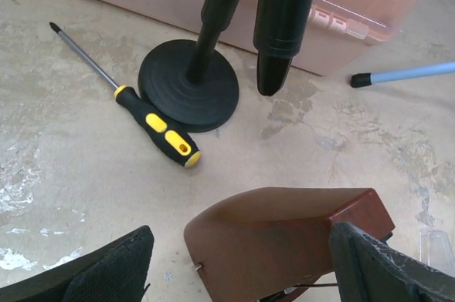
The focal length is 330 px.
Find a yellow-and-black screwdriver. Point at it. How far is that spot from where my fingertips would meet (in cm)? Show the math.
Where the fingertips would meet: pixel (246, 230), depth ≈ 14.8 cm
Yellow-and-black screwdriver: pixel (140, 113), depth ≈ 31.9 cm
Forward = object depth - fingertip depth = 31.9 - 14.8 = 17.1 cm
Right of the fingertips ≈ -11.1 cm
Down from the fingertips ≈ -8.3 cm
Distance = √(forward² + right² + down²) = √(17.1² + (-11.1)² + (-8.3)²) = 22.0 cm
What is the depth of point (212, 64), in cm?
36.9
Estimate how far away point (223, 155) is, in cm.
36.2
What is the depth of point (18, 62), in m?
0.309
